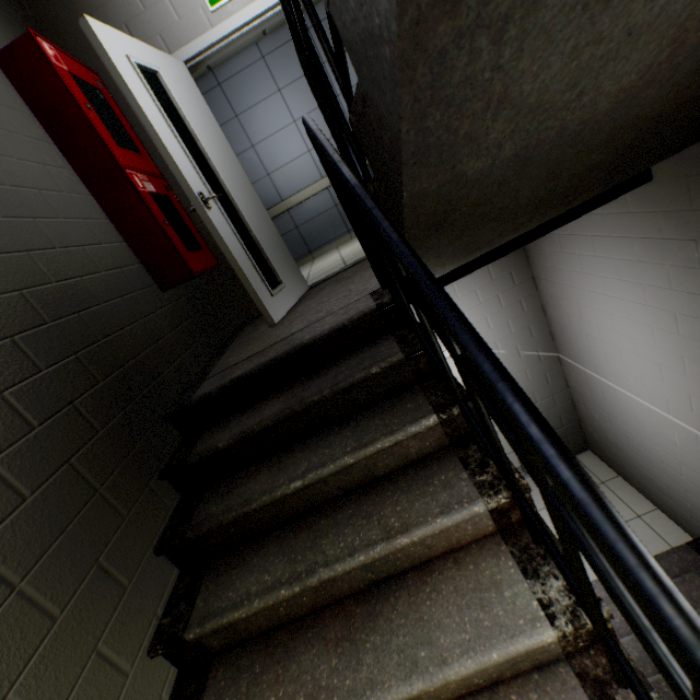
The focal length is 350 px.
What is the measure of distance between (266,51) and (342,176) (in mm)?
6078

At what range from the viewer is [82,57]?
9.29 feet

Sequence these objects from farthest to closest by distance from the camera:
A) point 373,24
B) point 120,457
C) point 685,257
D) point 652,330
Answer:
point 652,330, point 685,257, point 120,457, point 373,24

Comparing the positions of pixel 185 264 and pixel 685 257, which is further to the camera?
pixel 185 264

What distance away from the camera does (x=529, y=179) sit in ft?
3.72

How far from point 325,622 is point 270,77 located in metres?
7.03

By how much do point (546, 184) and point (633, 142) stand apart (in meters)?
0.35

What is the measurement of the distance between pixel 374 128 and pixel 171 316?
7.26 feet

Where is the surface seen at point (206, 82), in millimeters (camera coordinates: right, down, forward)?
(-2300, -4277, 5598)

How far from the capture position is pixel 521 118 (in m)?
0.80

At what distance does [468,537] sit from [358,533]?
394 millimetres

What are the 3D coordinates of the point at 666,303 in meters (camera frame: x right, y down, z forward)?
(2.02, -0.30, 2.24)

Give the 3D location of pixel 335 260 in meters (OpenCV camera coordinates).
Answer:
(-0.20, -1.18, 4.64)

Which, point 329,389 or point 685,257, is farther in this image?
point 685,257

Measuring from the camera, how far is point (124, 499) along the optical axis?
1.50 m

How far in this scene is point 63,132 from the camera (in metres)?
2.22

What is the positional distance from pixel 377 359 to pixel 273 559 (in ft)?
3.08

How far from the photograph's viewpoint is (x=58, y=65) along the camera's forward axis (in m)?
2.15

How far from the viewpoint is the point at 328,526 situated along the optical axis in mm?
1392

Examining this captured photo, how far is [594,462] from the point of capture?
171 inches

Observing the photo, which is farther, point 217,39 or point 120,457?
point 217,39

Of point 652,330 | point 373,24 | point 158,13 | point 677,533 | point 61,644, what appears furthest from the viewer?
point 677,533

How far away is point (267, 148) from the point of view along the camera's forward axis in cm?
596
